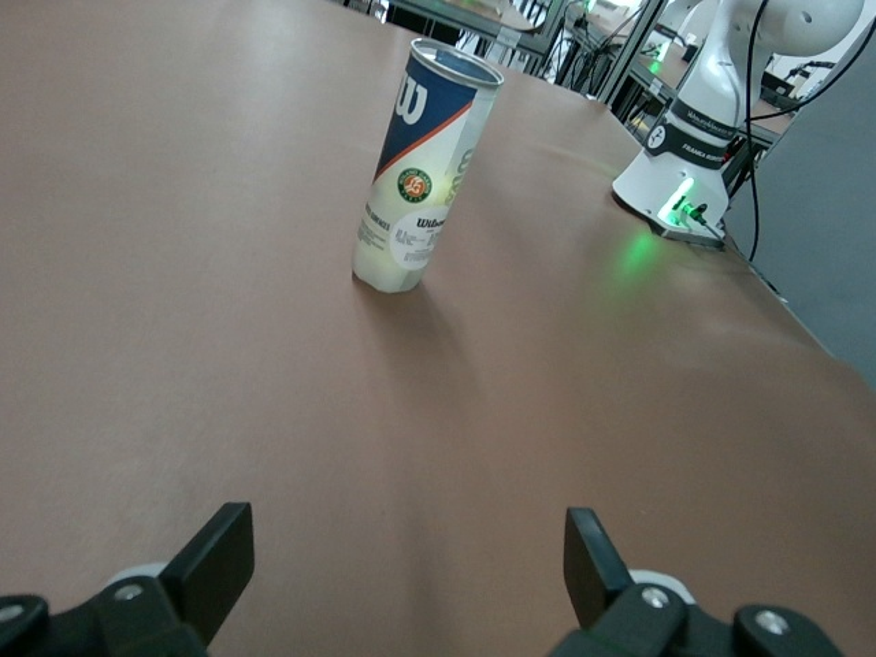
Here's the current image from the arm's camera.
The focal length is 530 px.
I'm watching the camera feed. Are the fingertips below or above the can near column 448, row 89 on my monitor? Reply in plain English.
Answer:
In the picture, the fingertips are below the can near column 448, row 89.
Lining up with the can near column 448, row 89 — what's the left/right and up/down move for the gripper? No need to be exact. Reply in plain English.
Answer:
Roughly 0.01 meters to the right and 0.22 meters up.
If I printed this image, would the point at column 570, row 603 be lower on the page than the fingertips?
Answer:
Yes.
